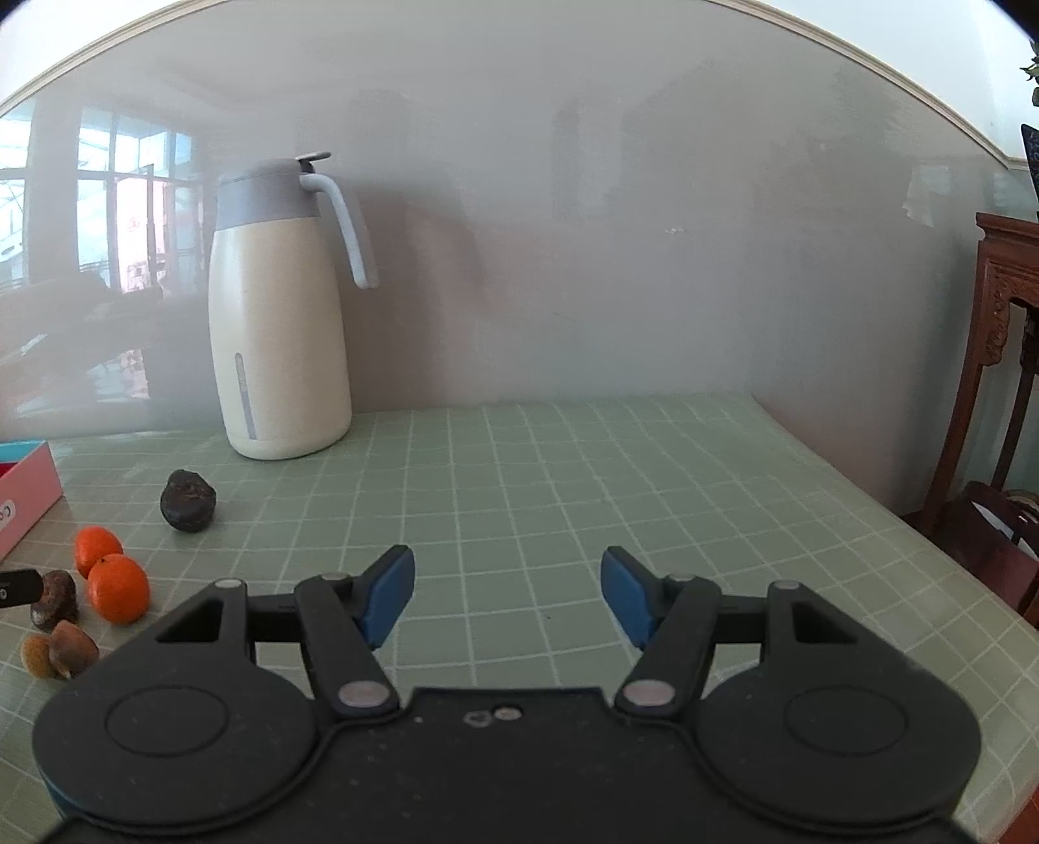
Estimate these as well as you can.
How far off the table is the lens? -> 18.4 centimetres
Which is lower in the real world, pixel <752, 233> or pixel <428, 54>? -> Pixel <752, 233>
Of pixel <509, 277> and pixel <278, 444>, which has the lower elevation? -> Pixel <278, 444>
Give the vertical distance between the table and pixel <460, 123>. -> 30.8 centimetres
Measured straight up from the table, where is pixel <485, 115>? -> 31.7 centimetres
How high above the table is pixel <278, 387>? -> 6.9 centimetres
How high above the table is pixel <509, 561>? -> 0.0 centimetres
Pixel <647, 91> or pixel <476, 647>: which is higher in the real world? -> Pixel <647, 91>
